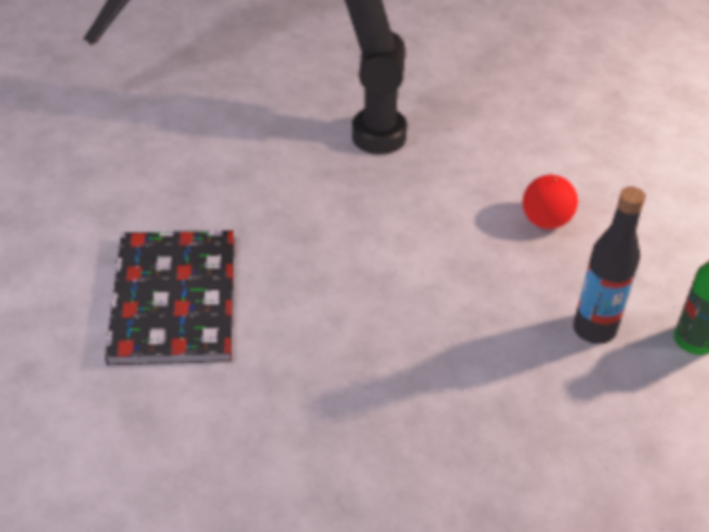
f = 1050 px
How far does the book seen at x=172, y=299 lie from the point of view of this shot? Report lengths in feet. 4.6
What's the distance to pixel x=635, y=474 from the camera position? Report lengths in feet. 4.0
Let me check the distance from pixel x=44, y=314 to the book seen at x=172, y=299. Report lengths in feet. 0.6
Need depth of pixel x=99, y=23 from the camera. Report lengths in feet. 5.1
